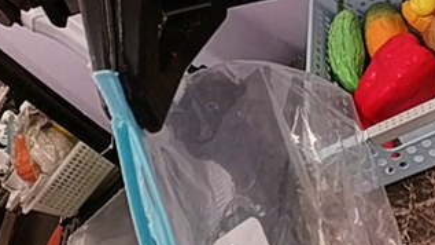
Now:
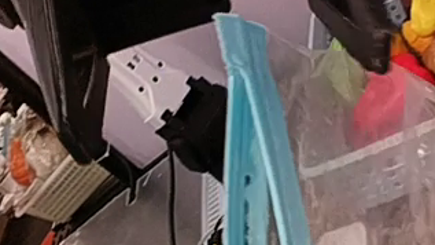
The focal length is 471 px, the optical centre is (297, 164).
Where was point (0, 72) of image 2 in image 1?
[1, 70]
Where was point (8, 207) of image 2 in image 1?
[15, 203]
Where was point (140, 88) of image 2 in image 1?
hidden
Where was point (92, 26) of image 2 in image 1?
moved
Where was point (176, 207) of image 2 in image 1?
hidden
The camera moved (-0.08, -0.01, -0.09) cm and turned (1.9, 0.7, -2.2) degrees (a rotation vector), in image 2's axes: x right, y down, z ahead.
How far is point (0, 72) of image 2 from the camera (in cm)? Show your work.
In image 1: (1, 70)
Lens distortion: too large to triangulate
Depth ≈ 63.3 cm
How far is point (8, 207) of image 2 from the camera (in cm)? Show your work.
In image 1: (15, 203)
Lens distortion: too large to triangulate
Depth ≈ 109.6 cm
